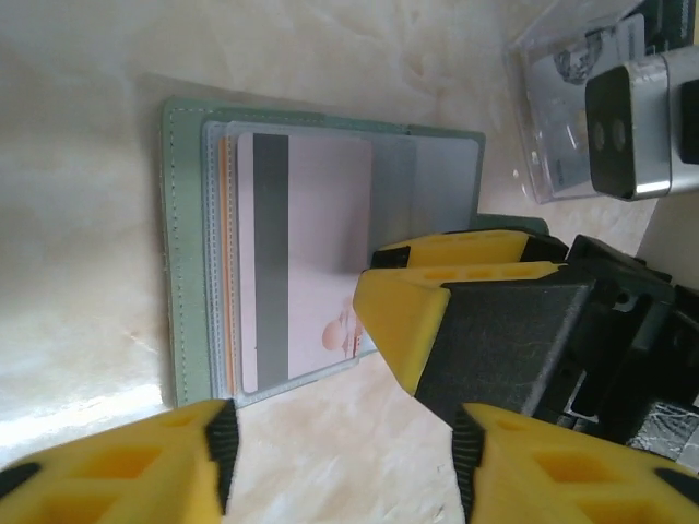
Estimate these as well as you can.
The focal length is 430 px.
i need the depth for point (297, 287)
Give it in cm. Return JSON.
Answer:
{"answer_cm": 15.9}
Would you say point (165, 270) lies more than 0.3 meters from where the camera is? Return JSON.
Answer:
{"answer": false}
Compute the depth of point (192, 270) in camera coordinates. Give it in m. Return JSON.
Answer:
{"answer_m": 0.136}
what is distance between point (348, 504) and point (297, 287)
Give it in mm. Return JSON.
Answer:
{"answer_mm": 133}
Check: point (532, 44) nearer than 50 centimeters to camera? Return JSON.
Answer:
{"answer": true}
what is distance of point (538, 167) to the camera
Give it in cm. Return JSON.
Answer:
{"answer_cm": 26.2}
